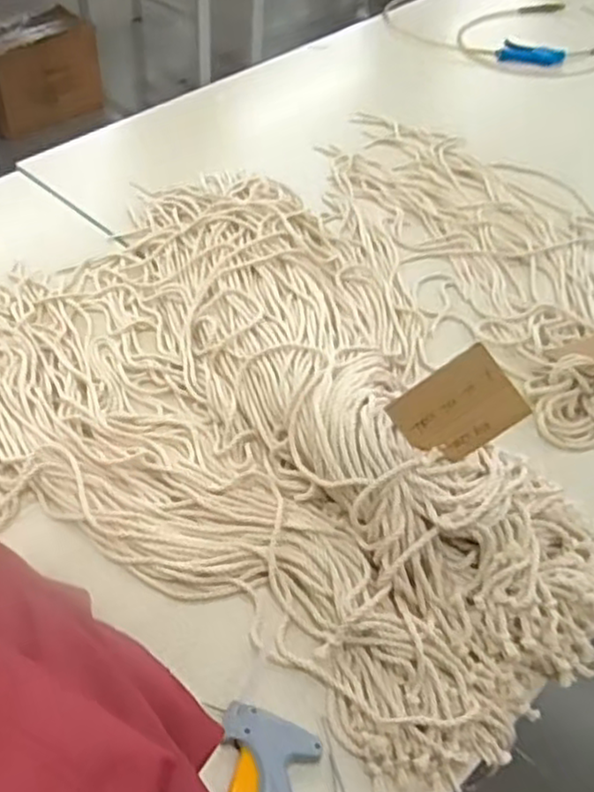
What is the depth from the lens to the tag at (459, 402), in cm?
70.9
